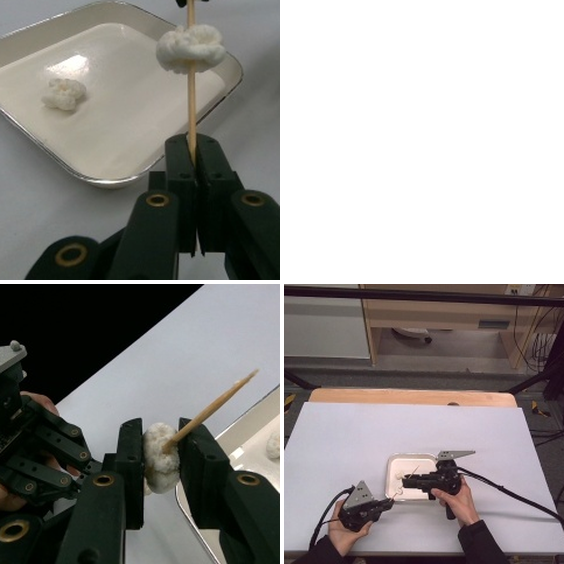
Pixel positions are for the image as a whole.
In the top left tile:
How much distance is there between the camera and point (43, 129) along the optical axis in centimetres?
17.0

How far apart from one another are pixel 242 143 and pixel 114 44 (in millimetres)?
136

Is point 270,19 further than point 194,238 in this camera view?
Yes

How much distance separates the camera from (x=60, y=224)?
0.14 metres

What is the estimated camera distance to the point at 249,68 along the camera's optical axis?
0.23 meters

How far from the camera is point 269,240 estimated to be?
53 mm

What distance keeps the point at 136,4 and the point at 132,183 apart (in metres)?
0.23

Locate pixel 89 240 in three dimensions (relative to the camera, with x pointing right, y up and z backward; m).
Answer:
(-0.011, -0.023, -0.062)

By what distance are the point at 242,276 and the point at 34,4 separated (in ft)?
0.97

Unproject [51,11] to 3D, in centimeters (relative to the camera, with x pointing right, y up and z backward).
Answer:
(-8.4, 12.3, -26.6)

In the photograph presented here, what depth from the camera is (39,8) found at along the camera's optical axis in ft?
0.88

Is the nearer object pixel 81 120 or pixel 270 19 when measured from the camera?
pixel 81 120

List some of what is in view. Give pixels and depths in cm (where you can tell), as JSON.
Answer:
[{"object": "skewer", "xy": [191, 85]}, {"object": "tray", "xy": [61, 132], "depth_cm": 17.0}]

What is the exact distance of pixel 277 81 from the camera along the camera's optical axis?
21.7 cm

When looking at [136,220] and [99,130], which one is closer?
[136,220]

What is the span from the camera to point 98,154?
0.16 meters

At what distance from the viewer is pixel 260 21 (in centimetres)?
28.4

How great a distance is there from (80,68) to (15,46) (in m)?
0.05
